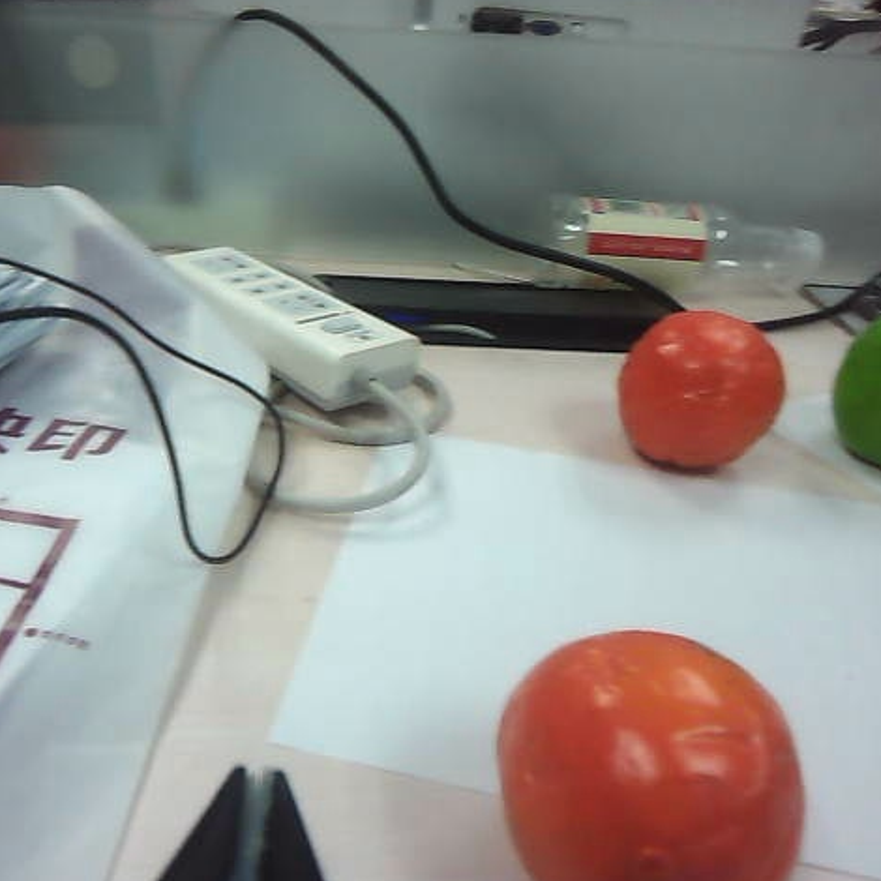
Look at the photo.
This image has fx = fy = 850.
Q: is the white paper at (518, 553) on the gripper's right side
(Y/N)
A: Y
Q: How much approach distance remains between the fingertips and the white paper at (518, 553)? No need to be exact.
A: 232 mm
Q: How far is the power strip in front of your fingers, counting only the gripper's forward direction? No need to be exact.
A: 337 mm
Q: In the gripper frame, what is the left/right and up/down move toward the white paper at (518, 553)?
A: right 83 mm, down 139 mm
